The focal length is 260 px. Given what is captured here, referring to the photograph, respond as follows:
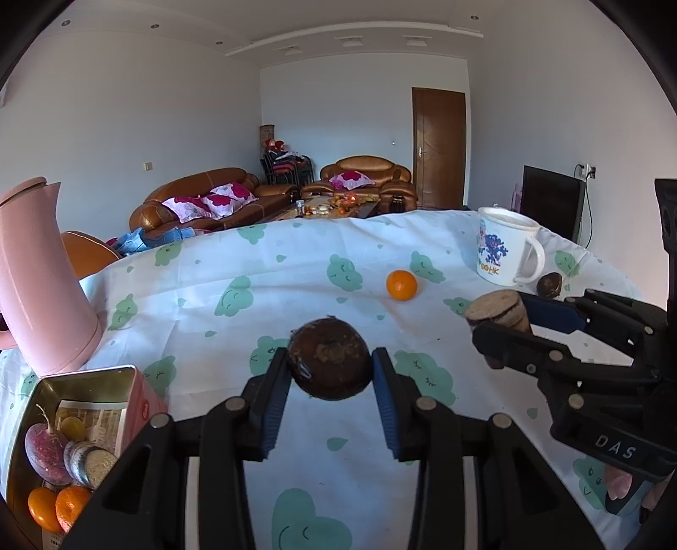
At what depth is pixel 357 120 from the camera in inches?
139.15

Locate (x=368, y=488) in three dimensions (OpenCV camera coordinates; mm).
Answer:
(22, 119, 120)

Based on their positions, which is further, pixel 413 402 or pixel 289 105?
pixel 289 105

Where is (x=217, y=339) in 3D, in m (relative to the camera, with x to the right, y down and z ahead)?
(-0.118, 0.051, 0.248)

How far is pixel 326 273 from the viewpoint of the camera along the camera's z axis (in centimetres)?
34.7

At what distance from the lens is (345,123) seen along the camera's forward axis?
11.833 feet

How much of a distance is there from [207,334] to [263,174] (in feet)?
14.465

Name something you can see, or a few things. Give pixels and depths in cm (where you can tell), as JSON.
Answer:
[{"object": "tablecloth", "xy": [262, 270], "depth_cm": 33.6}, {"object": "round brown fruit", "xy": [327, 364], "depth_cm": 10.2}, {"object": "tin", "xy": [91, 382]}]

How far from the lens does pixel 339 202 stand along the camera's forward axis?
200.4 cm

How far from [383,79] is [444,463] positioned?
4.640 m

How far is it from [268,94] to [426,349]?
5032 millimetres

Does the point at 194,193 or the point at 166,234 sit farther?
the point at 194,193

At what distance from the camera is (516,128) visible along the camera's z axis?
184.4 centimetres

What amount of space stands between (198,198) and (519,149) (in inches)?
133.91

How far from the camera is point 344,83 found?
325.3 centimetres

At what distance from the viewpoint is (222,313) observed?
0.940 feet

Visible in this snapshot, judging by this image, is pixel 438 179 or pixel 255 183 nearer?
pixel 255 183

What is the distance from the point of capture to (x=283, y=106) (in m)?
3.650
